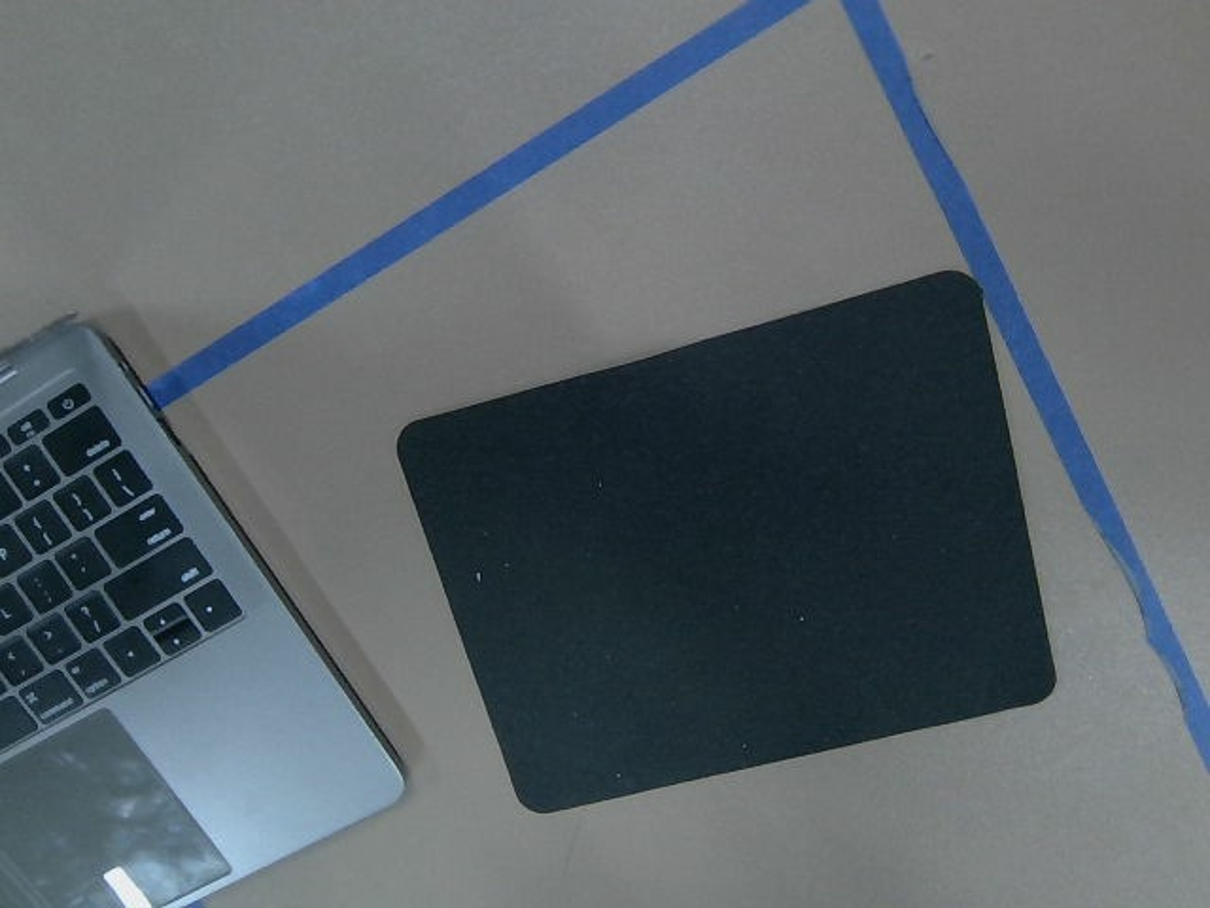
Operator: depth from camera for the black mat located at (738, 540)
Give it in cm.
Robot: about 31.4cm
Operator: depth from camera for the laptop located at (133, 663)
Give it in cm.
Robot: about 33.3cm
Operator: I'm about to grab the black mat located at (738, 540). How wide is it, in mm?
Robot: about 208mm
